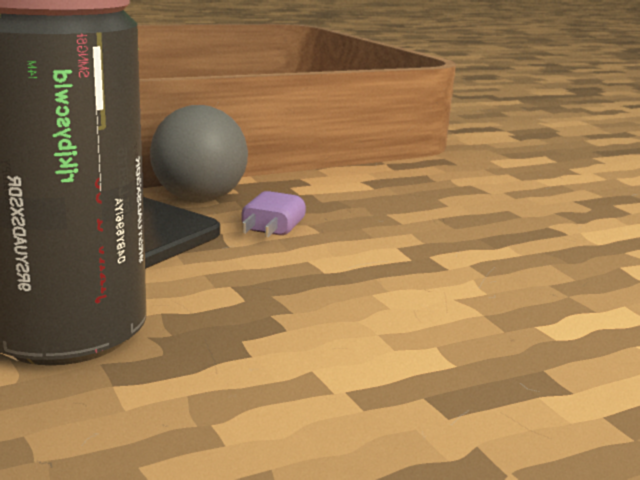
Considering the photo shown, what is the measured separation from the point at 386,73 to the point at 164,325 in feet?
0.95

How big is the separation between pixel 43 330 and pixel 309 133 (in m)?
0.29

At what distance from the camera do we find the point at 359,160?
55.2 centimetres

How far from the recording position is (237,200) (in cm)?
46.5

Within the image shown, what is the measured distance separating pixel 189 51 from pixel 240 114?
0.873ft

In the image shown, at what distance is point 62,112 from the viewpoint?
0.24 metres

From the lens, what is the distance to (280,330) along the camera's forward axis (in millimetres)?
317

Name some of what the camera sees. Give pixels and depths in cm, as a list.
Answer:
- ball (199, 153): 42.4 cm

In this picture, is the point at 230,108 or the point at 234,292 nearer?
the point at 234,292

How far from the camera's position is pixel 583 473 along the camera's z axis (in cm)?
24.2

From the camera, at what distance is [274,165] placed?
20.40 inches

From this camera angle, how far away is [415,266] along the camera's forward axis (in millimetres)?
387

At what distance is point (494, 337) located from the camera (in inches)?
12.67

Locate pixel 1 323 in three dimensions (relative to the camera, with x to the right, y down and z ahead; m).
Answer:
(-0.113, 0.030, 0.272)

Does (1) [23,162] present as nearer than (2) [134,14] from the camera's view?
Yes

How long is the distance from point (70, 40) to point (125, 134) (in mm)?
38

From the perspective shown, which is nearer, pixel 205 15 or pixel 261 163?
pixel 261 163

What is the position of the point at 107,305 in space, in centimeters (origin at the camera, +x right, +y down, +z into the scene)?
(-7.7, 2.4, 27.8)
